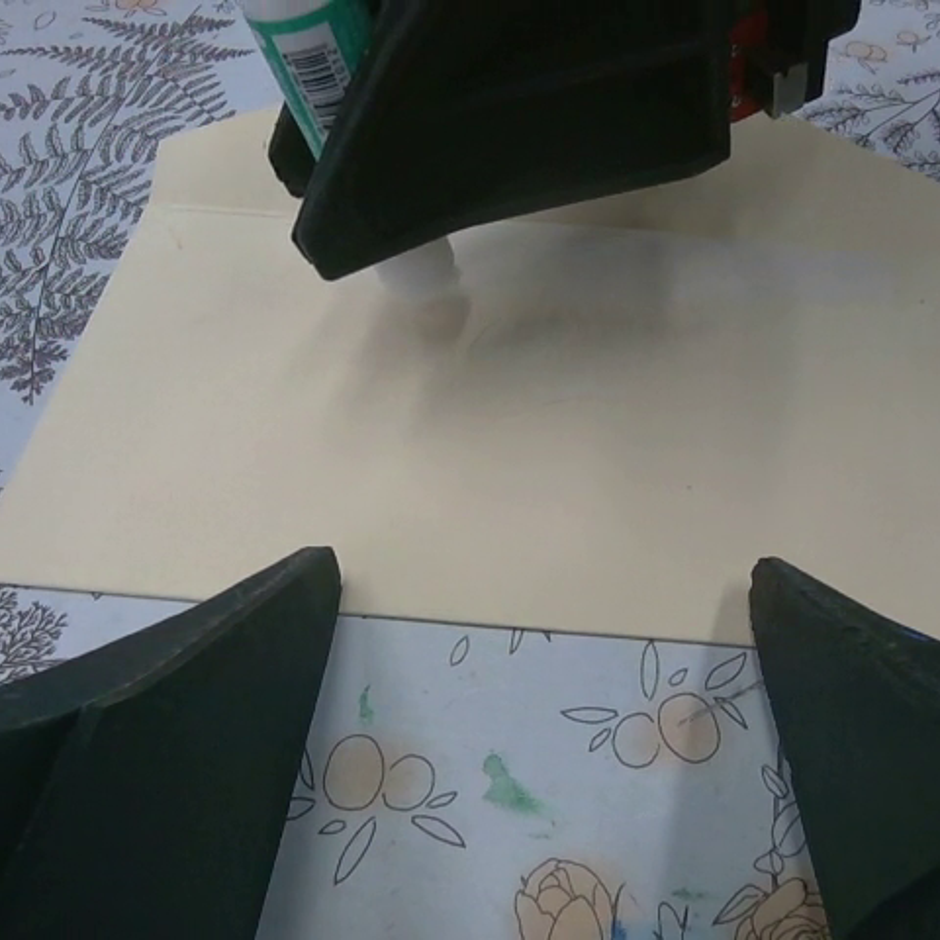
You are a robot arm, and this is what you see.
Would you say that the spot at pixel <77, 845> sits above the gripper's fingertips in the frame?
no
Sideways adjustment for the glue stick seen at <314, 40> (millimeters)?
36 mm left
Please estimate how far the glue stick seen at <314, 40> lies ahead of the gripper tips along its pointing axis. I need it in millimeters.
49 mm
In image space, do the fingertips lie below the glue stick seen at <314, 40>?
yes
